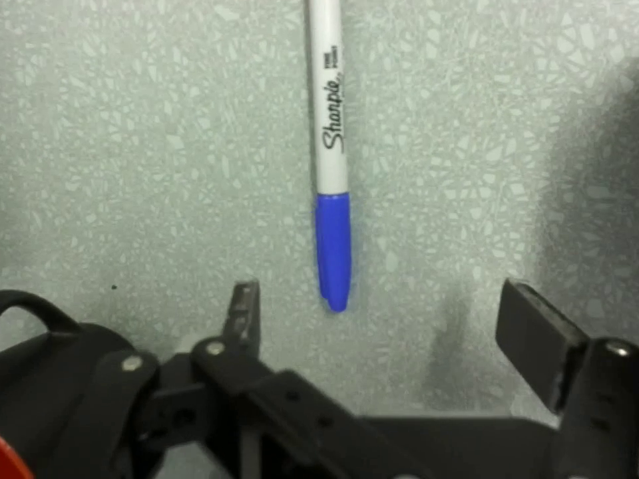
[INFO] farther item, the spot at pixel column 420, row 121 vs the spot at pixel column 373, row 365: spot at pixel column 373, row 365
[INFO] the spot at pixel column 584, row 179 ↔ the spot at pixel column 594, row 136 distance (cm): 1.5
[INFO] the spot at pixel column 0, row 54 z distance from camera (cm): 22.0
